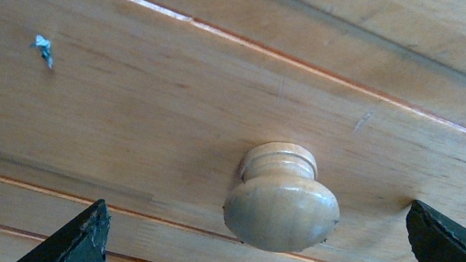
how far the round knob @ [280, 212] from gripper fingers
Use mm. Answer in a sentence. The round knob @ [280, 212] is located 23mm from the end effector's fingertips.
